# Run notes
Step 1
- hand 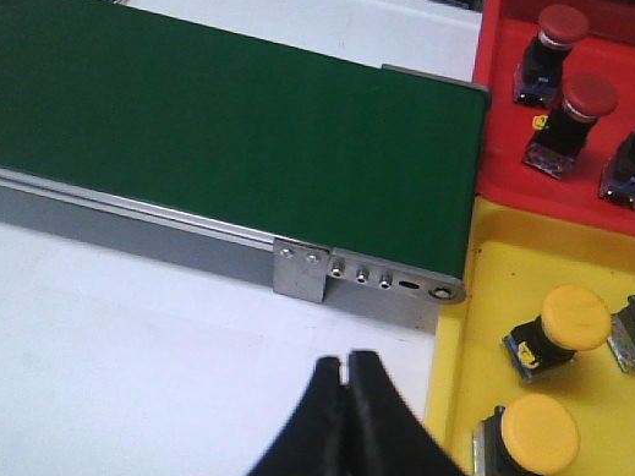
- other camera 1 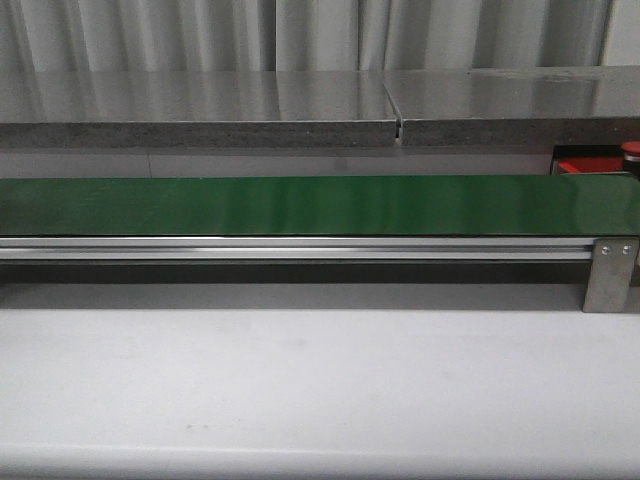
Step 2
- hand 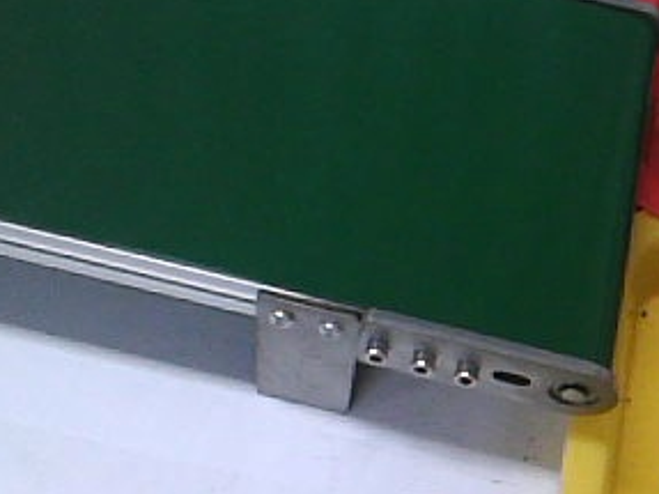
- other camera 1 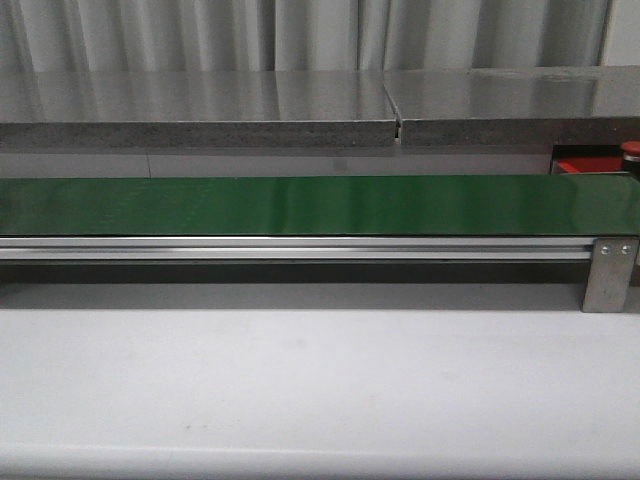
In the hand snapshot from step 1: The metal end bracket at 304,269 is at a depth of 36.5 cm.
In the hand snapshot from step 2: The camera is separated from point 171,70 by 38.8 cm.
